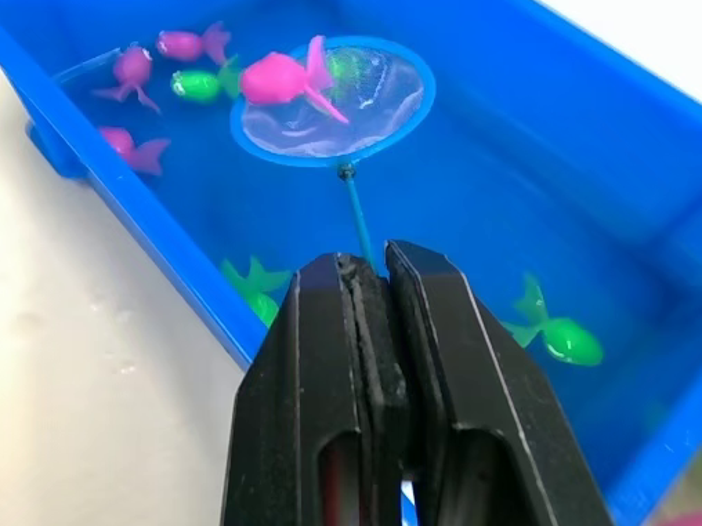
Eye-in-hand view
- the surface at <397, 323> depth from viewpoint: 7.4 cm
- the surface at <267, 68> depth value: 21.9 cm
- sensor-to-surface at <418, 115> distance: 20.6 cm
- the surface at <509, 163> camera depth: 25.8 cm
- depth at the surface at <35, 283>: 22.5 cm
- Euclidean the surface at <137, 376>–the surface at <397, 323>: 16.8 cm
